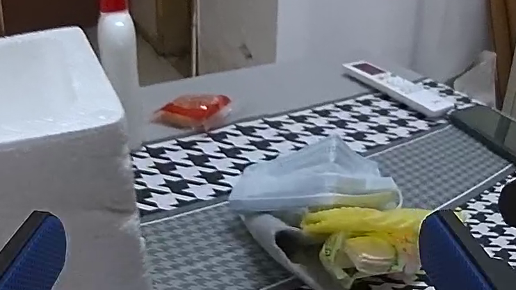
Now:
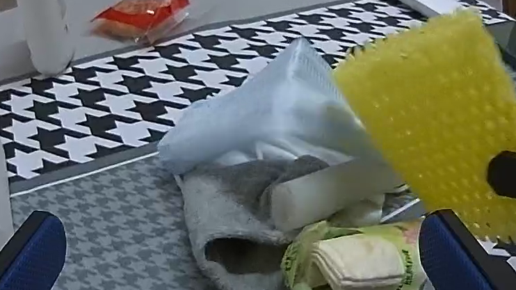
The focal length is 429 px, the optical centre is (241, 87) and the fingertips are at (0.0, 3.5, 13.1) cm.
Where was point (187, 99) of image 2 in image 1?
[238, 169]
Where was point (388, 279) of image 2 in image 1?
[386, 261]
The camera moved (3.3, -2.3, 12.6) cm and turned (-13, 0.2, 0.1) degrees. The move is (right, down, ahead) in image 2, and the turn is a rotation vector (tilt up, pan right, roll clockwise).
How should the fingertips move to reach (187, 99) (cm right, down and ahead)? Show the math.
In image 1: (238, 169)
Lens distortion: small
Without the rotation = (238, 169) rotated by (13, -0.2, -0.1) degrees = (237, 71)
Shift in x = 237 - 187 = 50 px
Pixels from centre = 237 - 241 = -4 px
Depth = (focal length * move right - pixels from centre * move ahead) / shift = (429 * 3.3 - (-4) * 12.6) / 50 = (1415.7 - (-50.4)) / 50 = 1466.1 / 50 = 29.3 cm
Right of the camera = (x - centre x) * depth / focal length = (187 - 241) * 29.3 / 429 = -3.7 cm
Down from the camera = (y - centre y) * depth / focal length = (99 - 87) * 29.3 / 429 = 0.8 cm
Offset = (right, down, depth) - fingertips = (-3.7, 0.8, 29.3) - (0.0, 3.5, 13.1) = (-3.7, -2.7, 16.2) cm
Between the fingers? no
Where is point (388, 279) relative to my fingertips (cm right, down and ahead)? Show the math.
In image 1: (386, 261)
Lens distortion: significant, but it mostly cancels in the depth
Without the rotation = (386, 261) rotated by (13, -0.2, -0.1) degrees = (376, 155)
Shift in y = 155 - 279 = -124 px
Pixels from centre = 155 - 87 = 68 px
Depth = (focal length * move down - pixels from centre * move ahead) / shift = (429 * (-2.3) - 68 * 12.6) / (-124) = (-986.7 - 856.8) / (-124) = -1843.5 / (-124) = 14.9 cm
Right of the camera: about 5.7 cm
Down from the camera: about 7.5 cm
Offset = (right, down, depth) - fingertips = (5.7, 7.5, 14.9) - (0.0, 3.5, 13.1) = (5.7, 4.0, 1.8) cm
Between the fingers? no
